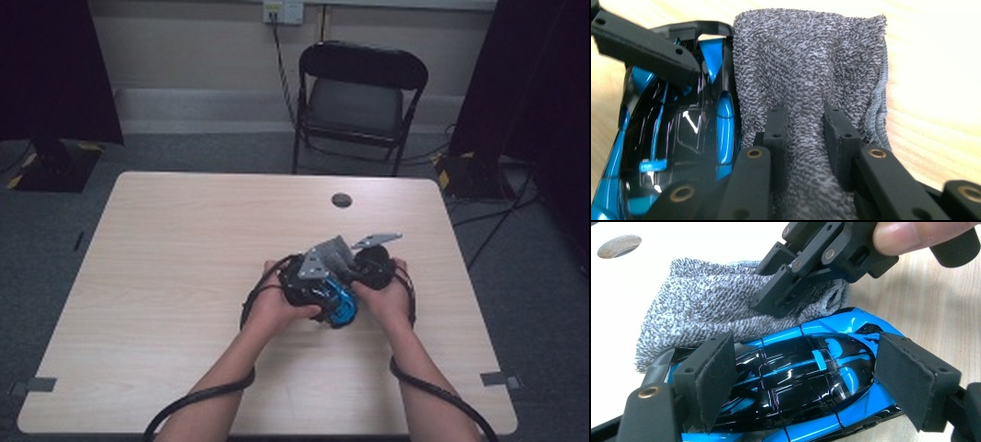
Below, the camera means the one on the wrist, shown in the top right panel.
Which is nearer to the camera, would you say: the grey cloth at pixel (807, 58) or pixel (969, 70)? Closer: the grey cloth at pixel (807, 58)
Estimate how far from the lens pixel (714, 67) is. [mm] Looks like 113mm.
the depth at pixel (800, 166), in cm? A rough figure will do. It's 7cm away.
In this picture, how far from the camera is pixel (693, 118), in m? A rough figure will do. 0.10m from the camera.
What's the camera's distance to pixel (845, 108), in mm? I'd estimate 96mm.
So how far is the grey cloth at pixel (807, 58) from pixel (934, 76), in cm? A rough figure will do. Estimated: 10cm.
